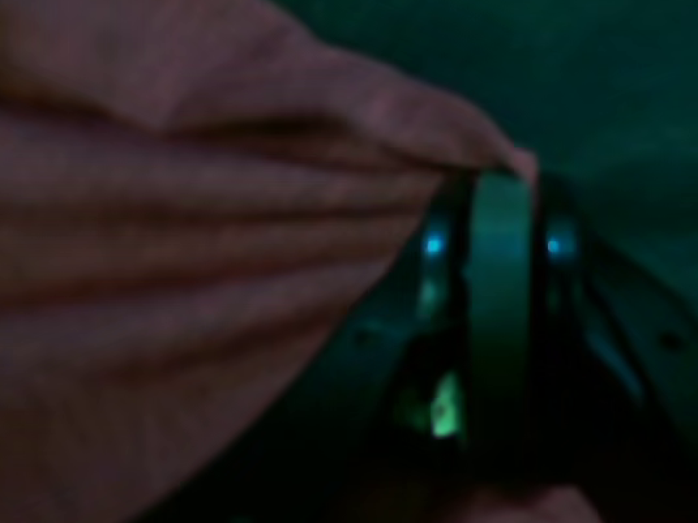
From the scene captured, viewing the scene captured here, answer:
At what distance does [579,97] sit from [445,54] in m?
0.029

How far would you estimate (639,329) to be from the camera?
0.244 feet

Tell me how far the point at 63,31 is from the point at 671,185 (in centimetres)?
11.9

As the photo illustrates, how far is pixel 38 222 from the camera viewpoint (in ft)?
0.476

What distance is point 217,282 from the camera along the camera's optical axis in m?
0.143

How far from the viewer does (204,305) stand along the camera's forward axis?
142 mm

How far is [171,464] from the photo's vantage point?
0.147 meters

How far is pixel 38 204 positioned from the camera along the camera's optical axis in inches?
5.63

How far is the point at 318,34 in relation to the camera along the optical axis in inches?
6.06

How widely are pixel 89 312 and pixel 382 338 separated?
3.31 inches

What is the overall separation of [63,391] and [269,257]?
0.154 ft

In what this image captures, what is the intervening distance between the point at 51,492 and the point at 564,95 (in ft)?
0.420

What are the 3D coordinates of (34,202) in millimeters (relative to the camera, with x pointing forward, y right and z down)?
(143, -54, -10)

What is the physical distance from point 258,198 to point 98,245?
0.032 metres

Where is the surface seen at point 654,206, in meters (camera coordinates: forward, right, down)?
(0.142, 0.064, -0.012)

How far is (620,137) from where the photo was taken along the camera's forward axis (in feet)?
0.468

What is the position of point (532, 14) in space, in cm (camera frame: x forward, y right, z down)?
(14.4, 3.8, -5.1)

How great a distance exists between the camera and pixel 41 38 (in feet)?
0.467
